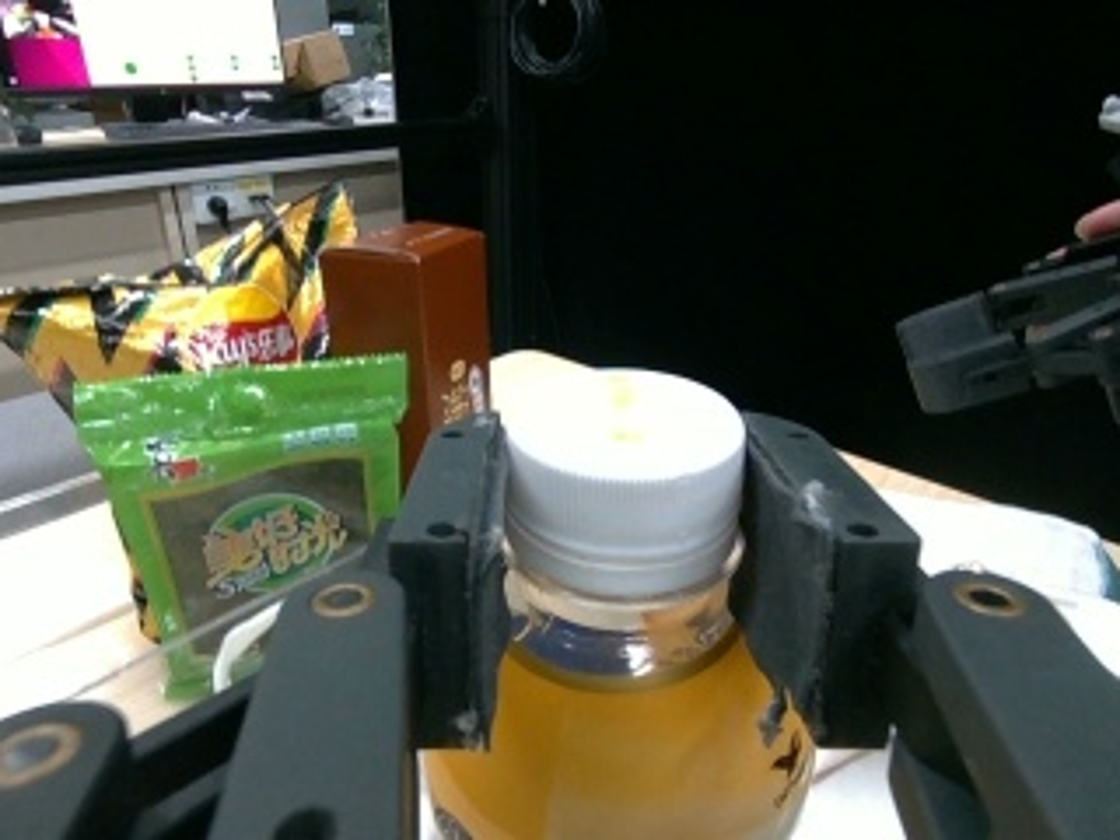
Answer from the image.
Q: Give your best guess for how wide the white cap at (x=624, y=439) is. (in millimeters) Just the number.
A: 27
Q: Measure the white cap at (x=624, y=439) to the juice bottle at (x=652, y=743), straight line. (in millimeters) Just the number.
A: 34
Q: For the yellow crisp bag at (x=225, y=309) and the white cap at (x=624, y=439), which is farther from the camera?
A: yellow crisp bag
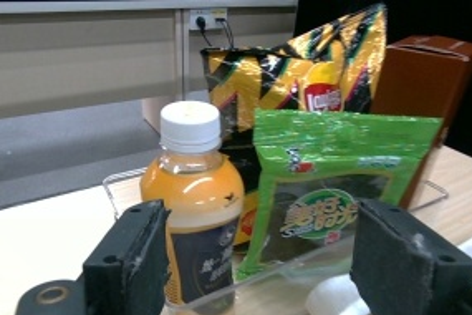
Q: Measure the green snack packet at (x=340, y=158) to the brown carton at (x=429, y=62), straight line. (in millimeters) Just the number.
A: 84
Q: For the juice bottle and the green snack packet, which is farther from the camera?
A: green snack packet
